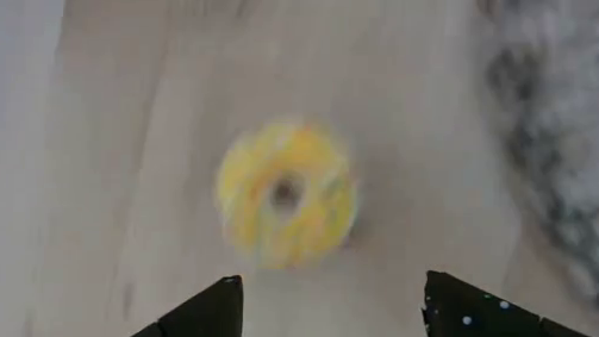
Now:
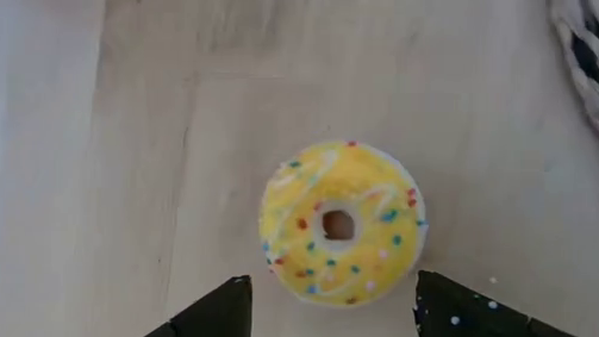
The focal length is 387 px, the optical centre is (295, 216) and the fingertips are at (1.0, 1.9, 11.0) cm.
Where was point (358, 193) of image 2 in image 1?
[304, 172]
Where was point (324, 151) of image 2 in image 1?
[277, 133]
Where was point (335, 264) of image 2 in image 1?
[280, 231]
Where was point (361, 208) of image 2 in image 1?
[306, 186]
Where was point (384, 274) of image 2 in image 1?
[321, 241]
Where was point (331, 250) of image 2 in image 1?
[278, 219]
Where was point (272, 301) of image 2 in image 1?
[222, 262]
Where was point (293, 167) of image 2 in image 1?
[250, 141]
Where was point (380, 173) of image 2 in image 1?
[324, 156]
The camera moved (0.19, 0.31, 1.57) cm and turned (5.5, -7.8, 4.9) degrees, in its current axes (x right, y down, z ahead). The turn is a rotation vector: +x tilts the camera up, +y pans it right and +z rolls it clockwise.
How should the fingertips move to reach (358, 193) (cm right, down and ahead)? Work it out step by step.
Match in image 1: (304, 172)
Lens distortion: small
With the camera's turn undone = (304, 172) rotated by (-5.5, 7.8, -4.9) degrees = (355, 206)
Disparity in y = 206 - 193 = 13 px
Pixels from centre = 206 - 216 = -10 px
Depth = (focal length · move down - pixels from centre · move ahead) / disparity = (387 · 0.31 - (-10) · 1.57) / 13 = (119.97 - (-15.7)) / 13 = 135.67 / 13 = 10.4 cm
Right of the camera = (x - centre x) · depth / focal length = (358 - 295) · 10.4 / 387 = 1.7 cm
Down from the camera = (y - centre y) · depth / focal length = (193 - 216) · 10.4 / 387 = -0.6 cm
From the fingertips = (right, down, depth) - fingertips = (1.7, -0.6, 10.4) - (1.0, 1.9, 11.0) = (0.7, -2.5, -0.6) cm
Would closing now pinch that exact spot? no
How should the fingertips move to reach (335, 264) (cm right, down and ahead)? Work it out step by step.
Match in image 1: (280, 231)
Lens distortion: small
With the camera's turn undone = (280, 231) rotated by (-5.5, 7.8, -4.9) degrees = (336, 268)
Disparity in y = 268 - 264 = 4 px, too small to triangulate
Depth by eye ≈ 10.6 cm
Right of the camera = (x - centre x) · depth / focal length = (335 - 295) · 10.6 / 387 = 1.1 cm
Down from the camera = (y - centre y) · depth / focal length = (264 - 216) · 10.6 / 387 = 1.3 cm
From the fingertips = (right, down, depth) - fingertips = (1.1, 1.3, 10.6) - (1.0, 1.9, 11.0) = (0.1, -0.6, -0.4) cm
Would closing now pinch that exact spot? yes
